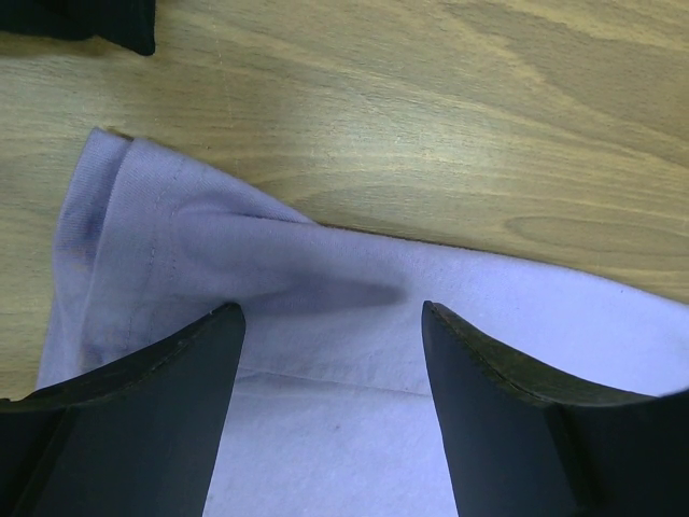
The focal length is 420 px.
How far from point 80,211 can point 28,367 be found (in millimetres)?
55

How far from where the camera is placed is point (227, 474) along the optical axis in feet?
0.571

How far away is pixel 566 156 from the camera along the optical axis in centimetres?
18.2

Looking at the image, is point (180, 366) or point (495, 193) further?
point (495, 193)

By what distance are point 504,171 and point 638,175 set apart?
0.262 ft

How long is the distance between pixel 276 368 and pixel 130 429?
9.3cm

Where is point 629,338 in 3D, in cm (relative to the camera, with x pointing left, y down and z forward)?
(-15.6, 4.1, 23.1)

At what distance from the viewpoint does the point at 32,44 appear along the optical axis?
4.36 inches

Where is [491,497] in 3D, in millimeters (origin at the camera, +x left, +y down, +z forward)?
(-28, 46, 82)

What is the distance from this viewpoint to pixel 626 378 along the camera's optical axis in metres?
0.241

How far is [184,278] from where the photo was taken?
140mm

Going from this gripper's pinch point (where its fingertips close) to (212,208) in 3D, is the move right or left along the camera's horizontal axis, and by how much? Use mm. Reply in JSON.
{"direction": "left", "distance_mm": 38}

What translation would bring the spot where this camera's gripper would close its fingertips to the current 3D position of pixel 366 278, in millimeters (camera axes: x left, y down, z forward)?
(-13, -11, 13)

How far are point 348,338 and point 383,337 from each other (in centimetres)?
1.6

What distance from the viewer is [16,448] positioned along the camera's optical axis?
0.051 m

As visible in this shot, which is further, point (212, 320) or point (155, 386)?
point (212, 320)

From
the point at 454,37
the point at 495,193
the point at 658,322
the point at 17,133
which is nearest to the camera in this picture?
the point at 17,133

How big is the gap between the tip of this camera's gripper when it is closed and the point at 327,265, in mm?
17

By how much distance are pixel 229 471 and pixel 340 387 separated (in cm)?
5.8

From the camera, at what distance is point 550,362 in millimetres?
215

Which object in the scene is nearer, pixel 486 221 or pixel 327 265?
pixel 327 265

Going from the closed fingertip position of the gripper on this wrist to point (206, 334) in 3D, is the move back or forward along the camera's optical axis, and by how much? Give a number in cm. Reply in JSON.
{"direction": "back", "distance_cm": 3.8}

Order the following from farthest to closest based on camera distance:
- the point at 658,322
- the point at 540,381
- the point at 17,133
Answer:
the point at 658,322
the point at 17,133
the point at 540,381

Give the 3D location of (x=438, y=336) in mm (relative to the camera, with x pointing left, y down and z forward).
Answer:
(-27, 21, 124)

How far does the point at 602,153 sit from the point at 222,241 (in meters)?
0.169

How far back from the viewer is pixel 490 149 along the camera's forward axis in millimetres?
168

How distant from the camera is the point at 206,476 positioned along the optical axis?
11.2 centimetres
